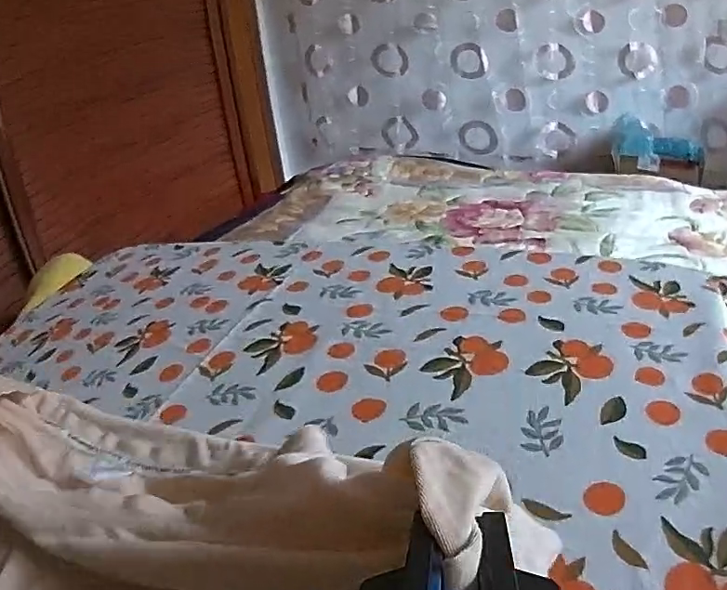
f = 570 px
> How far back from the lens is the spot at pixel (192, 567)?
About 0.15m.
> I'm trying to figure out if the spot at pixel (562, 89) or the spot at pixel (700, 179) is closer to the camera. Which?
The spot at pixel (700, 179).
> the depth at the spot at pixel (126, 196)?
About 1.19m.
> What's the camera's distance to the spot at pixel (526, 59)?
About 1.91m.
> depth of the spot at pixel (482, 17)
About 1.91m.
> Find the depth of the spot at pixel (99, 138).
About 1.10m.
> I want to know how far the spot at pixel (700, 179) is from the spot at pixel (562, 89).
About 0.59m.
